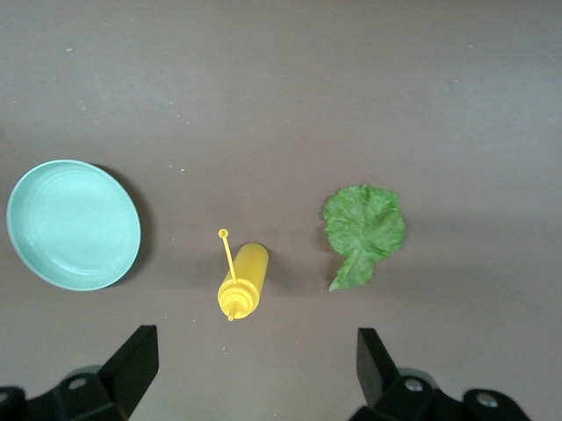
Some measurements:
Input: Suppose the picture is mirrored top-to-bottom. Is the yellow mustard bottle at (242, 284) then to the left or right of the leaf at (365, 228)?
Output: left
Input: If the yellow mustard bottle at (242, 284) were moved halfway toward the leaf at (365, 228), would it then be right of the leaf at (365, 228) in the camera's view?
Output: no
